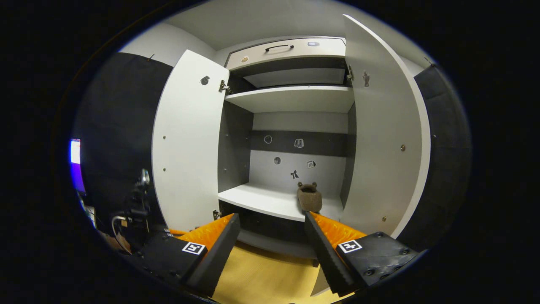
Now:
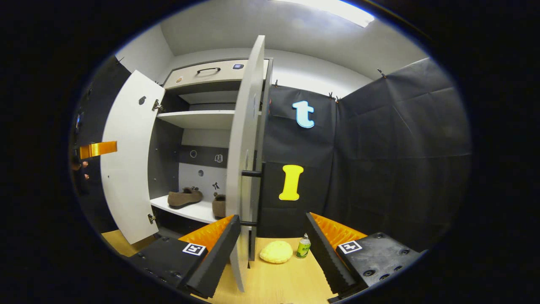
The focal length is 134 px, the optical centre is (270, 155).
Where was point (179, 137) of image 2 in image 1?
[249, 122]
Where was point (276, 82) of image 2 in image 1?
hidden
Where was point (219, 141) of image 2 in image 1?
[298, 124]
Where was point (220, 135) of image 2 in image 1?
[298, 118]
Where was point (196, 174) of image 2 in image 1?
[271, 162]
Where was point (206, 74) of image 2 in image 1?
[277, 51]
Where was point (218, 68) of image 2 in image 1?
[291, 45]
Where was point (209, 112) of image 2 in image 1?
[296, 89]
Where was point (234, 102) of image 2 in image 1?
[309, 83]
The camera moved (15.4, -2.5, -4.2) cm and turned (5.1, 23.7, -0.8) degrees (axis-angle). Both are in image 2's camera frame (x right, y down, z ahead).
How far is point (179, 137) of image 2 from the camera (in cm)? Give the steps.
In image 1: (249, 122)
Lens distortion: too large to triangulate
Depth ≈ 68.0 cm
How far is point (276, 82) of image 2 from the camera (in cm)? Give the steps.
In image 1: hidden, so can't triangulate
Depth ≈ 107.5 cm
